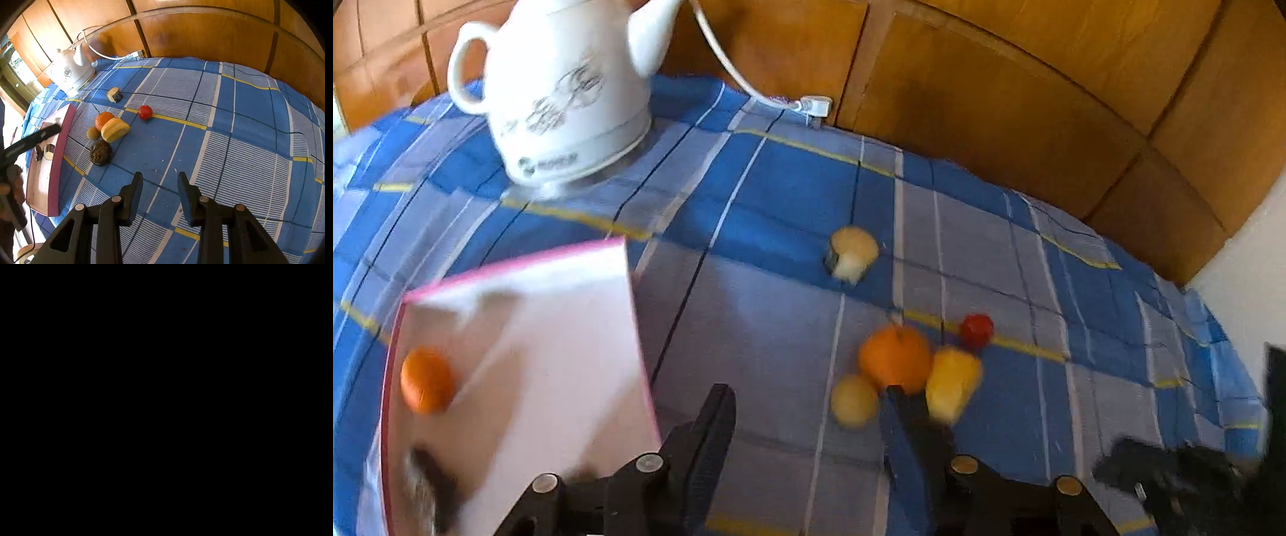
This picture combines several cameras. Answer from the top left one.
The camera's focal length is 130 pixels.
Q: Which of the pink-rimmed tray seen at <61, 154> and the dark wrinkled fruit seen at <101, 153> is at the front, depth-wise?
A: dark wrinkled fruit
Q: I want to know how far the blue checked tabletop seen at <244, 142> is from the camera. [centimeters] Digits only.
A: 16.3
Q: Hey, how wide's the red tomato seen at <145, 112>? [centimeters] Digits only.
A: 2.6
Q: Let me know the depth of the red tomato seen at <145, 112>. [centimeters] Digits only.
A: 20.9
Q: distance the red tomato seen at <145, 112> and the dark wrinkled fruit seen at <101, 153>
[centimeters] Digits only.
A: 10.1
